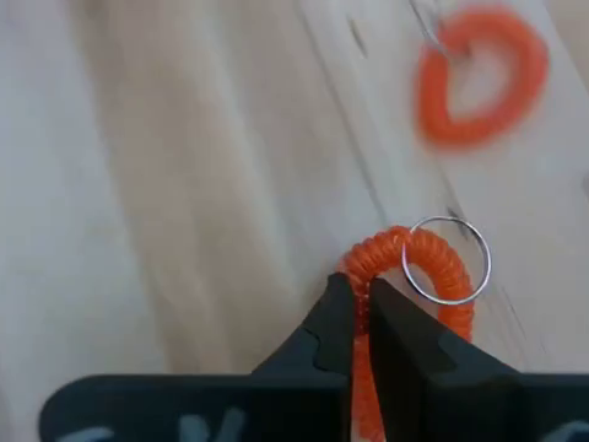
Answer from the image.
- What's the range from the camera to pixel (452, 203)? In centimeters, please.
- approx. 13.4 cm
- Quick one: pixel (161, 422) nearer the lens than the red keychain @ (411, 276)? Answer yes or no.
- yes
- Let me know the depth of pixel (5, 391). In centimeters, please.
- approx. 11.5 cm
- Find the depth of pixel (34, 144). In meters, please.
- approx. 0.130 m
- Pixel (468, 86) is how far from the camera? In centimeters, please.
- approx. 14.2 cm
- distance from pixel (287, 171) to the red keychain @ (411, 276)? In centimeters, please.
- approx. 5.3 cm
